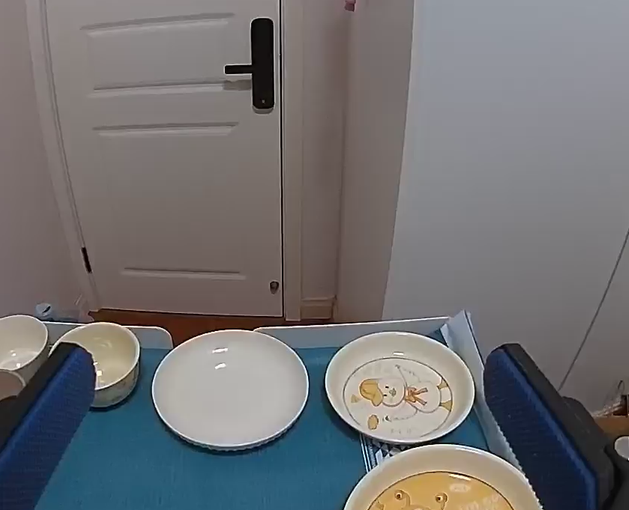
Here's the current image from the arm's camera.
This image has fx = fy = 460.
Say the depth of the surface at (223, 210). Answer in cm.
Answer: about 141.0 cm
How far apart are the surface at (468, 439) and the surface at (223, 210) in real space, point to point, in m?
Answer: about 1.123 m
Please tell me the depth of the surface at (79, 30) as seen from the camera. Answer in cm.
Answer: about 104.4 cm
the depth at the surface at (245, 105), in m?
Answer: about 1.222 m
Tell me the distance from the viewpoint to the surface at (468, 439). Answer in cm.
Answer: about 43.6 cm
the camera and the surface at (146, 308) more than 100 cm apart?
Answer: yes
